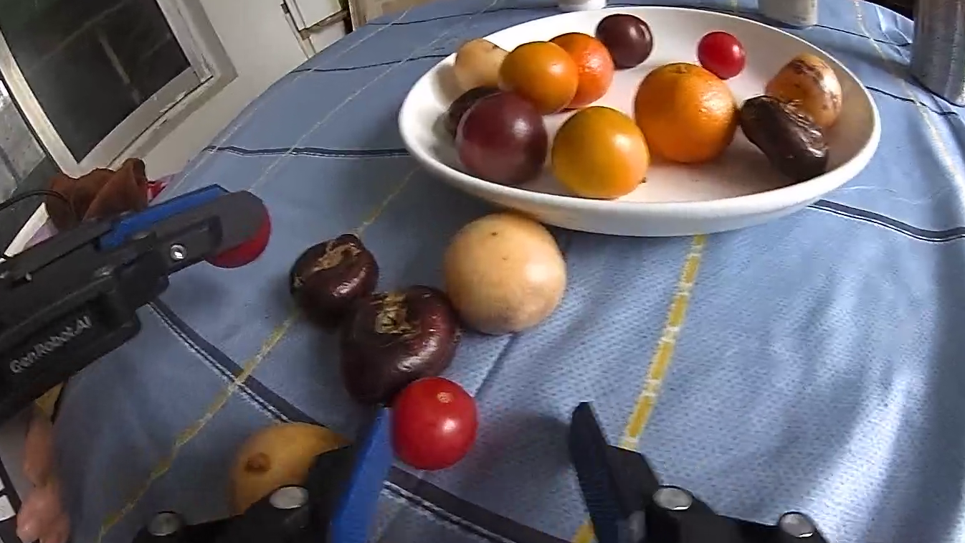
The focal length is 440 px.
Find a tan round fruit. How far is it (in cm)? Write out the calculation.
Location: (505, 272)
Edges: (477, 219), (531, 328)
Apparent size = √((531 - 477)² + (328 - 219)²) = 122 px
Actual size ≈ 4.1 cm
Depth = focal length · actual size / apparent size = 440 · 4.1 / 122 = 14.8 cm
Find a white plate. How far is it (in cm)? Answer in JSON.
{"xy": [624, 222], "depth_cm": 13.4}
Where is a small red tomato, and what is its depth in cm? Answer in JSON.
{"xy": [436, 422], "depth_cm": 11.8}
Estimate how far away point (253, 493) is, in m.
0.10
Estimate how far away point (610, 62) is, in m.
0.21
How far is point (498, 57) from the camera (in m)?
0.22
